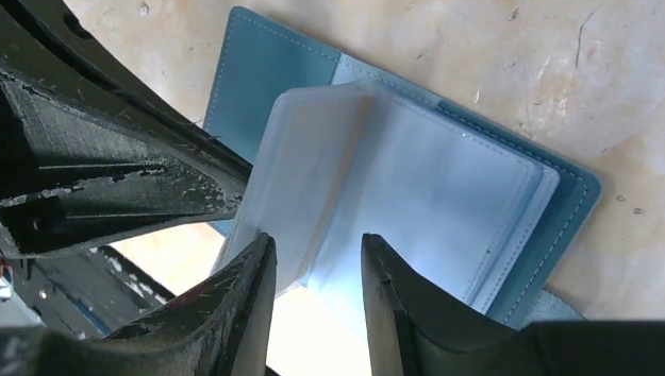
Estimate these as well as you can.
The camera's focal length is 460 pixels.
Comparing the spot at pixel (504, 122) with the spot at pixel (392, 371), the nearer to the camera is the spot at pixel (392, 371).
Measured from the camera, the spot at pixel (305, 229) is 17 centimeters away.
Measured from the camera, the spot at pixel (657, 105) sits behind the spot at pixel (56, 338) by 9 centimeters.
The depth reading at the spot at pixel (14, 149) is 14 centimeters.
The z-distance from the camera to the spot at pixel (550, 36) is 14 centimeters.
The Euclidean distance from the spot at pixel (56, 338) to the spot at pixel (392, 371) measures 7 centimeters.
